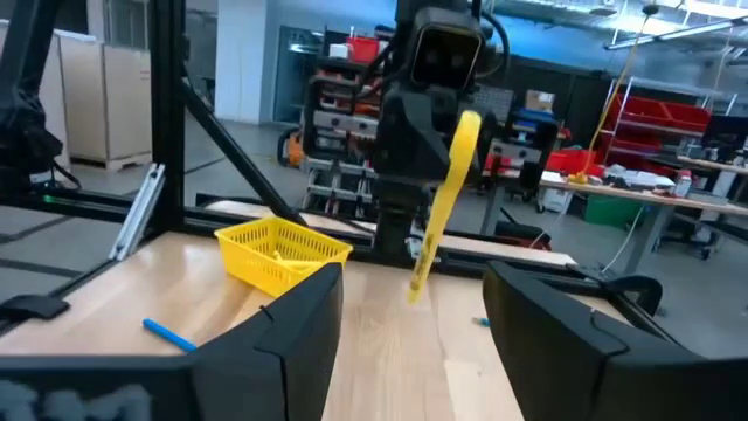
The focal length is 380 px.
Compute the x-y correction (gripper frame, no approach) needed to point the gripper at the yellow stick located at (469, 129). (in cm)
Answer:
The sideways and vertical offset from the gripper's axis to the yellow stick located at (469, 129) is 3.9 cm right and 2.6 cm up.
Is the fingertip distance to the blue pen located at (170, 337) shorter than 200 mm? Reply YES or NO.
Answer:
NO
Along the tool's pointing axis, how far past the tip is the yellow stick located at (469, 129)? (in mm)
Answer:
109 mm ahead.
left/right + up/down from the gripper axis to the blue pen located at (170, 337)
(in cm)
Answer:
To line the gripper up with the blue pen located at (170, 337) in its own frame, it should move 21.4 cm left and 18.9 cm down.
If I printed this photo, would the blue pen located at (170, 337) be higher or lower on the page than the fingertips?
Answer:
In the photo, the blue pen located at (170, 337) appears lower than the fingertips.
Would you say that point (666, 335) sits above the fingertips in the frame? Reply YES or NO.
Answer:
NO.
